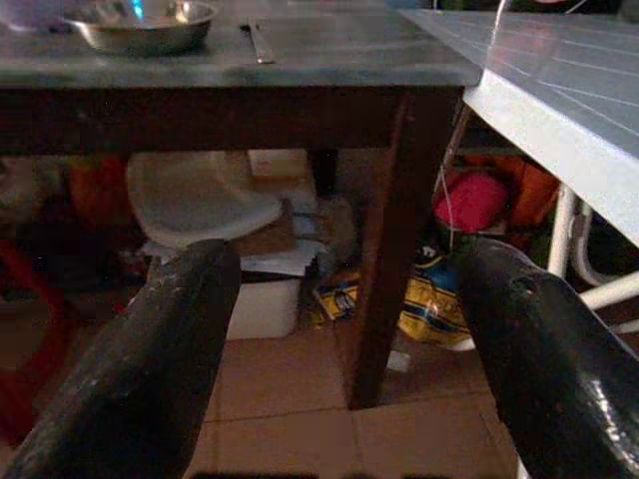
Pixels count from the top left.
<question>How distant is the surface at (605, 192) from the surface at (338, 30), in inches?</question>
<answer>13.5 inches</answer>
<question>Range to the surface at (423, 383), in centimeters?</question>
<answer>91.0 centimeters</answer>
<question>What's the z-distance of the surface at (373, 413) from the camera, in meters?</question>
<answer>0.842 meters</answer>
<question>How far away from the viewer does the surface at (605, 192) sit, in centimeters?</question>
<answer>26.7 centimeters</answer>
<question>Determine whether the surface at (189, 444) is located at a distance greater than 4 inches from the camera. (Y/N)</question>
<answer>N</answer>
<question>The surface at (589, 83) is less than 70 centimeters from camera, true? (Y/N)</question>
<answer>Y</answer>
